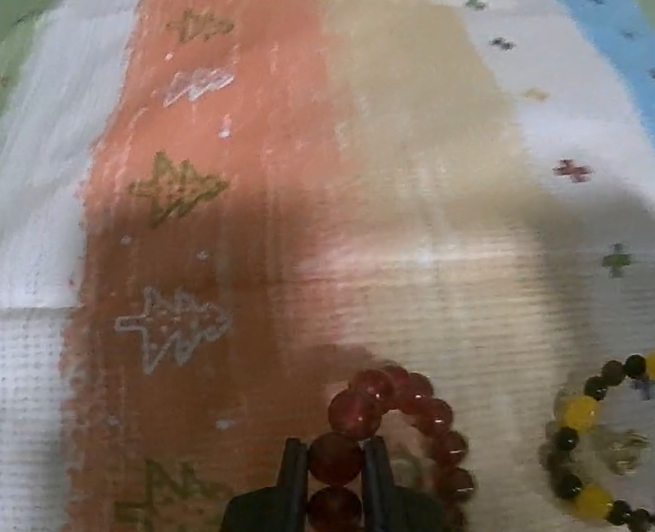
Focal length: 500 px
Q: From the spot at <390, 61>, how far is the spot at <302, 153>? Answer in centimeters.
A: 9.1 cm
Q: What's the range from the camera to the spot at <55, 410>? Answer in centimeters.
A: 15.3 cm
Q: Say whether the spot at <302, 153> is located less than 50 cm from the camera that shot this.
A: yep
Q: What depth would a depth sensor at the camera report for the spot at <610, 525>? Answer in centimeters.
A: 14.6 cm
Q: Check whether the distance from the camera to the spot at <598, 118> is below 10 cm.
A: nope
